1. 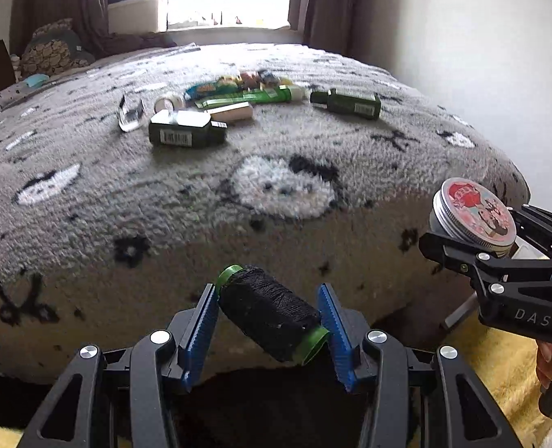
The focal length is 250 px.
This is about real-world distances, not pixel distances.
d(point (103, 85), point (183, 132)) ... 55.9 centimeters.
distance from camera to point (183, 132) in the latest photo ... 22.2 centimeters.
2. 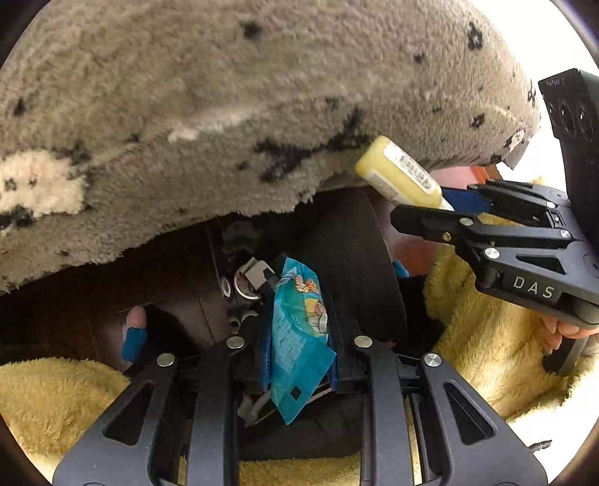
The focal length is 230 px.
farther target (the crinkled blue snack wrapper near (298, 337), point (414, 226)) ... Point (414, 226).
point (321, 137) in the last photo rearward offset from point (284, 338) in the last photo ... 5.8 centimeters.
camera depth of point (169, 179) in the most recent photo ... 10.9 centimeters.
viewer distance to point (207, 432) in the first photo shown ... 37.4 centimeters.
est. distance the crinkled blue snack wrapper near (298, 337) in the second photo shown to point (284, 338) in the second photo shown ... 0.6 centimeters.
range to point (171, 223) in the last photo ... 15.4 centimeters.
